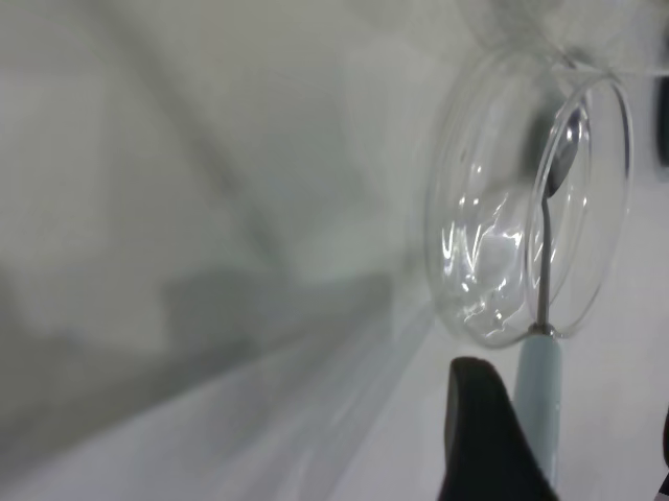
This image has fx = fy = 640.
The camera is separated from the spot at pixel (447, 352) by 19.6 centimetres.
The estimated depth of the spot at pixel (89, 100) from the camera is 9.5 centimetres.
The spot at pixel (651, 276) lies at roughly 35.8 centimetres from the camera.
The depth of the spot at pixel (406, 474) is 19.1 centimetres.
Measured point to point, the spot at pixel (406, 474) and the spot at pixel (297, 456) are 5.4 centimetres apart.
Of the pair the spot at pixel (297, 456) and the spot at pixel (573, 243), the one farther out is the spot at pixel (573, 243).
The straight-line distance between the spot at pixel (89, 100) and the spot at pixel (447, 352) is 13.3 centimetres.
The camera sees the spot at pixel (183, 379) at a depth of 11.9 centimetres.
